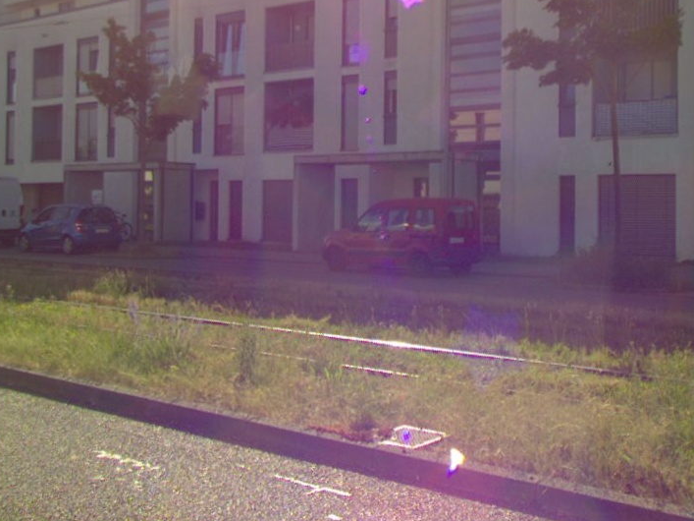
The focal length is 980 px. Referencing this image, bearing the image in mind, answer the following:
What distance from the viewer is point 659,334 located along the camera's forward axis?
38.1 ft

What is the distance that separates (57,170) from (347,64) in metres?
17.3

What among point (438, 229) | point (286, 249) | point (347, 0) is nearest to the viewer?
point (438, 229)

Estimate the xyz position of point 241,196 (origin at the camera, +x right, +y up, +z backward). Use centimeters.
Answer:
(-388, 233, -3637)

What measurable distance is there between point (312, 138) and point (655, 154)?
41.1ft

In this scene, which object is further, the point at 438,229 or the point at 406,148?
the point at 406,148

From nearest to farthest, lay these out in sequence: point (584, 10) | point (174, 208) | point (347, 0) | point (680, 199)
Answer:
1. point (584, 10)
2. point (680, 199)
3. point (347, 0)
4. point (174, 208)

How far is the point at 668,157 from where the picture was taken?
84.1 feet

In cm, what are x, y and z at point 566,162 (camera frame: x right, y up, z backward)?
(626, 272, -2762)

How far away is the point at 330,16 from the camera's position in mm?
33314

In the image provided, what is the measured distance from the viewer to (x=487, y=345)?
34.6 feet

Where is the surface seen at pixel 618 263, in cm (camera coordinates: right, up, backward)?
(526, -6, -1890)

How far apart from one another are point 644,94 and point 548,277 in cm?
856

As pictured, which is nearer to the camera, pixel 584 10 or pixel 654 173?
pixel 584 10

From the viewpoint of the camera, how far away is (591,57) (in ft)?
62.1

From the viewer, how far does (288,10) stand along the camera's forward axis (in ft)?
115

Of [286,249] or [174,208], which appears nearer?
[286,249]

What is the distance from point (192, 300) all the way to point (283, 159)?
20.3 meters

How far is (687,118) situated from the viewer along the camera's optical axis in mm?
25245

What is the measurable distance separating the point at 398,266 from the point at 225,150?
678 inches

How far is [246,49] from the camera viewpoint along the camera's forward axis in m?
36.0

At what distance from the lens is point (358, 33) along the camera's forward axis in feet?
107

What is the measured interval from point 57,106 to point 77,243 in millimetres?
16112
